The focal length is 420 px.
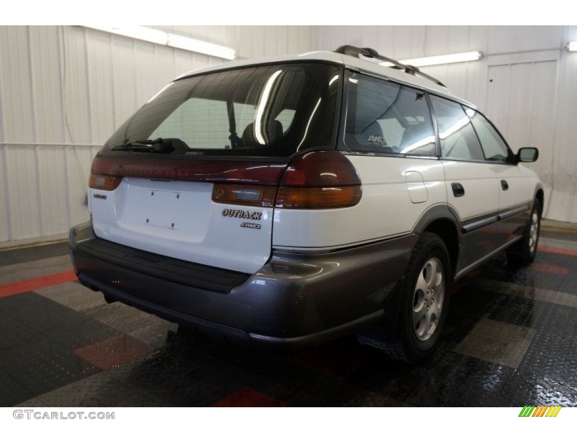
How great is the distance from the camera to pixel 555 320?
3025 mm

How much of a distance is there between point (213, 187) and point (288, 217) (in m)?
0.38

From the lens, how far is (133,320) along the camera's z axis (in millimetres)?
2916

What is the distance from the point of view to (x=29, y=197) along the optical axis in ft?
19.1

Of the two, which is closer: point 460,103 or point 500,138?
point 460,103

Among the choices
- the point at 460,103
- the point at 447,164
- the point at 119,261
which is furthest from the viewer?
the point at 460,103

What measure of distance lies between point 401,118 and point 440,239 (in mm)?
715

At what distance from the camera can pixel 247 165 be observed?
169cm

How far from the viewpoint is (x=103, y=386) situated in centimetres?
211

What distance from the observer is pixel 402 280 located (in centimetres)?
202

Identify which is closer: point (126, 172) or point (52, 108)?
point (126, 172)

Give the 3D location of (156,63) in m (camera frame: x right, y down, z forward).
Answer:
(-2.23, -2.59, 7.05)

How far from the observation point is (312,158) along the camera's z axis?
1640 mm

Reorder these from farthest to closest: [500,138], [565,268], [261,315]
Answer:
1. [565,268]
2. [500,138]
3. [261,315]

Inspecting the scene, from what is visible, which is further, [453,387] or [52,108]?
[52,108]

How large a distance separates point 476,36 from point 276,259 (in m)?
8.17

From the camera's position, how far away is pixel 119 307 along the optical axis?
316cm

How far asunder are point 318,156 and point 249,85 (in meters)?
0.63

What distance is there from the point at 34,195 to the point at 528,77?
27.9 ft

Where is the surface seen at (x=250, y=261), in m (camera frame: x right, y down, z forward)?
(-0.15, 0.18, 1.66)

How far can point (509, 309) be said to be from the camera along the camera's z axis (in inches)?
128

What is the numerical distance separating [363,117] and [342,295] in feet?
2.79

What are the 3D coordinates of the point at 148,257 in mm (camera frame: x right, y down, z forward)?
(-665, 199, 1978)
